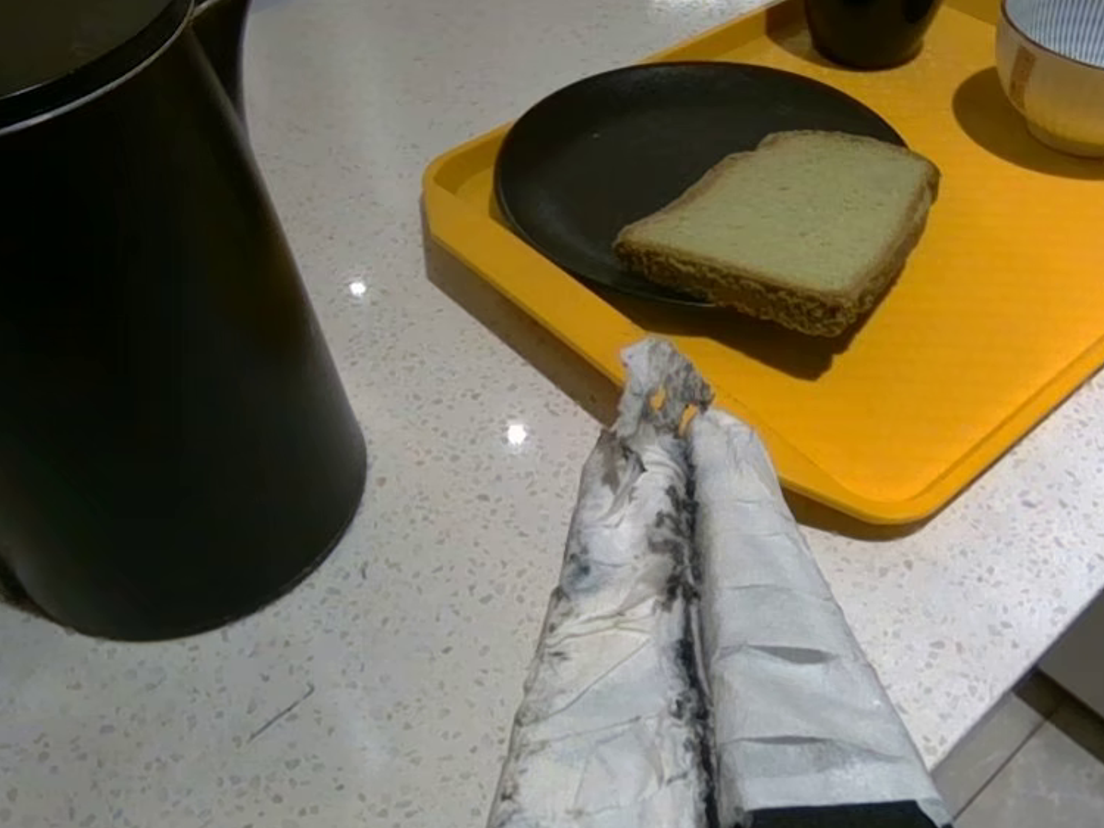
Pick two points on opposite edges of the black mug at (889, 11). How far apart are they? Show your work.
Real span ≈ 7.2 cm
Edges: (805, 11), (936, 11)
Span in the image = 936 - 805 = 131 px
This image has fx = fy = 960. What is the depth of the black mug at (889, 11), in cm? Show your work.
Depth = focal length · real span / span in the image = 960 · 7.2 / 131 = 52.8 cm
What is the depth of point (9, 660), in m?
0.318
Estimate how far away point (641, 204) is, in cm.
46.1
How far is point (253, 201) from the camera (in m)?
0.270
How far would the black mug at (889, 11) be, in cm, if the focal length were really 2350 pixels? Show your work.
Depth = focal length · real span / span in the image = 2350 · 7.2 / 131 = 129.2 cm
